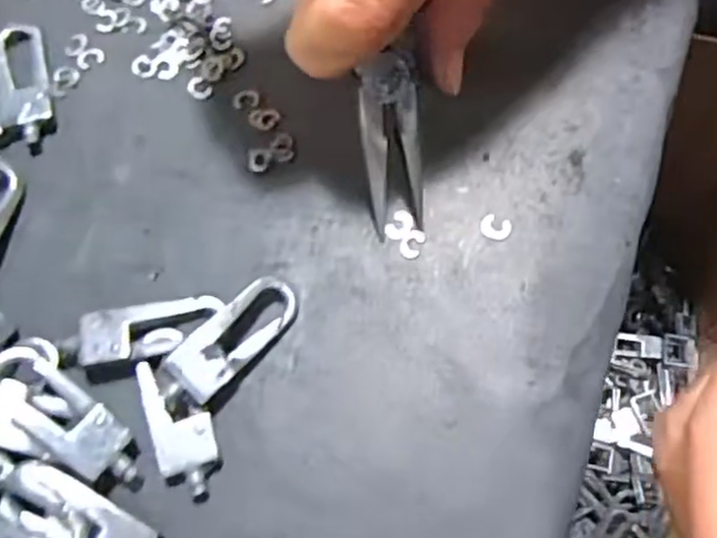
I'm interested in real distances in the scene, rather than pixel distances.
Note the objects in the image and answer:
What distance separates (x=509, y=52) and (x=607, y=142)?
4.3 cm

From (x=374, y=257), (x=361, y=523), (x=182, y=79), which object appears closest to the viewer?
(x=361, y=523)

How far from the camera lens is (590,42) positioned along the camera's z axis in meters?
0.23

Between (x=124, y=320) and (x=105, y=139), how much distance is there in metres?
0.06

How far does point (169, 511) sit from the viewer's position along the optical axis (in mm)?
186

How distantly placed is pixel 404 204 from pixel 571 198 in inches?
1.96

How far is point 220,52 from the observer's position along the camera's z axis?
9.05 inches

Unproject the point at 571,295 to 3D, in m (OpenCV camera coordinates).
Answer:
(0.060, 0.007, 0.201)

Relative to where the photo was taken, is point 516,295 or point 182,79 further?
point 182,79

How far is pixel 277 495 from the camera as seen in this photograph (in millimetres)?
186

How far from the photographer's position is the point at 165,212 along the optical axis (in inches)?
8.43

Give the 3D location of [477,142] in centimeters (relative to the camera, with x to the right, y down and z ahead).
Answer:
(3.6, -3.9, 21.9)

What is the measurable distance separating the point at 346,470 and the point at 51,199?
11.6 centimetres

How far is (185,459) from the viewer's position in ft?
0.60

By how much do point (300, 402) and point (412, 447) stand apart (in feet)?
0.10

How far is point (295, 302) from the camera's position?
20.3 centimetres

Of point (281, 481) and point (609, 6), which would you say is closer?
point (281, 481)

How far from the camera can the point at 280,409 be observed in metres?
0.20

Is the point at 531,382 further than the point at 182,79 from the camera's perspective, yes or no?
No

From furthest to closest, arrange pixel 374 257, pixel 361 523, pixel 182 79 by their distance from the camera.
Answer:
pixel 182 79 → pixel 374 257 → pixel 361 523

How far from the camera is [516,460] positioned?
0.19 metres

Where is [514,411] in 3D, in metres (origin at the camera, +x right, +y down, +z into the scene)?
(0.042, 0.038, 0.192)

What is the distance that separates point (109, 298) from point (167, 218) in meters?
0.03
